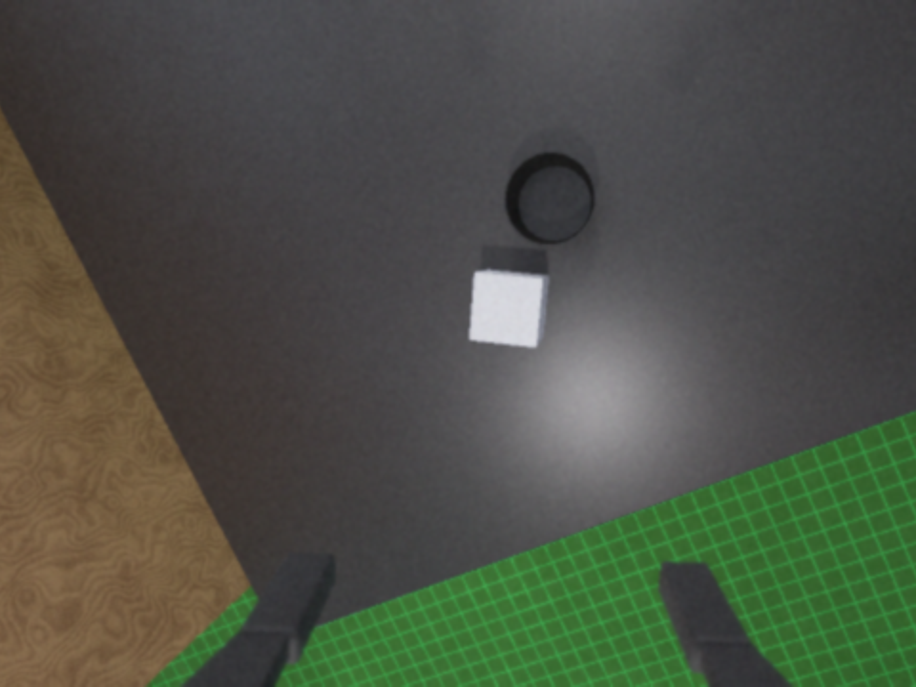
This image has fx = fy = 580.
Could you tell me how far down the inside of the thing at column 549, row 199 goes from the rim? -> 3.7 cm
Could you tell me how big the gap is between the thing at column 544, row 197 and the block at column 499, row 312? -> 2.1 cm
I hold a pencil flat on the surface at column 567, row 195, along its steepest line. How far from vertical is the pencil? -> 90 deg
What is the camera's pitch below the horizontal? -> 73 deg
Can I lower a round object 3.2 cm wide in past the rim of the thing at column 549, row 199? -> Yes
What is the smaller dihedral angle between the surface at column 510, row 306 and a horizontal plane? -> 0 deg
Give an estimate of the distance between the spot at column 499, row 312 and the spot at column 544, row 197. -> 9.0 cm
